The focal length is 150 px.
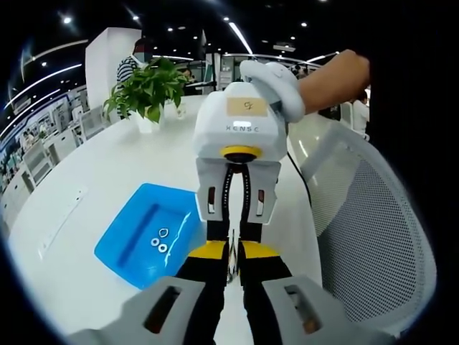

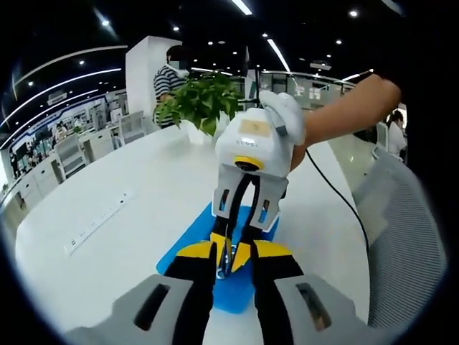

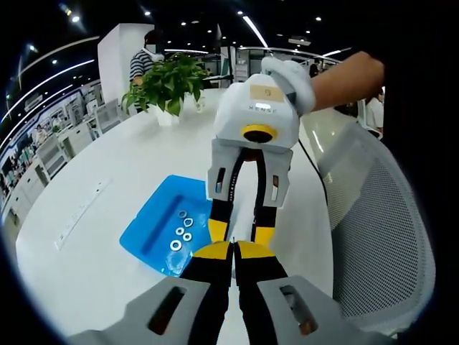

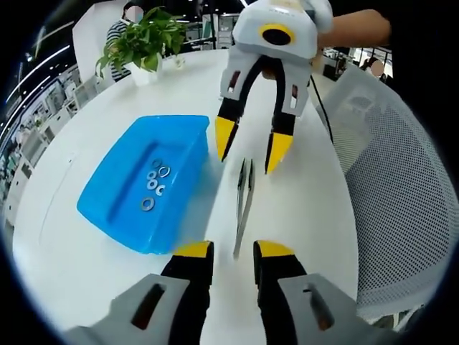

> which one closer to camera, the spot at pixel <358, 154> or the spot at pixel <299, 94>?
Closer: the spot at pixel <299, 94>
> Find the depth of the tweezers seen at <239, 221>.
Roughly 15.3 centimetres from the viewpoint.
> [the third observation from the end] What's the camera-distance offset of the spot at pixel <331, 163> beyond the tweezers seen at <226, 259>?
Estimated 33.3 centimetres.
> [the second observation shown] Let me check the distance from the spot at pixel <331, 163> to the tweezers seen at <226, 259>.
The distance is about 53.3 centimetres.
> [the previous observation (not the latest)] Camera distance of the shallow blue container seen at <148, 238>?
Depth: 22.1 centimetres.
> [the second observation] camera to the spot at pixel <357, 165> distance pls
Roughly 216.0 centimetres from the viewpoint.
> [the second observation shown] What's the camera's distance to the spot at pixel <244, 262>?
15.7 centimetres, roughly.
